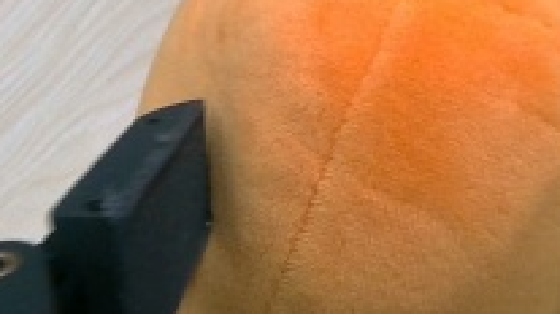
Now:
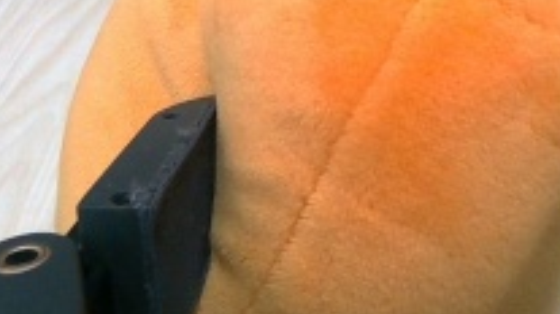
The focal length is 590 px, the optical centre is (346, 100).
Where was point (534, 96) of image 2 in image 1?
moved
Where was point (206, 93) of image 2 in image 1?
moved
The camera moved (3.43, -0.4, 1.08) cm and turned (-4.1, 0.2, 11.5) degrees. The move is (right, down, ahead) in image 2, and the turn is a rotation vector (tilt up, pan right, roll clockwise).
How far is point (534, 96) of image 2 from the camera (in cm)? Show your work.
Match in image 1: it moved, so can't triangulate
Estimated depth ≈ 7.9 cm
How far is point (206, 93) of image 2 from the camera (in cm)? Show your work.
Match in image 1: it moved, so can't triangulate
Estimated depth ≈ 9.5 cm
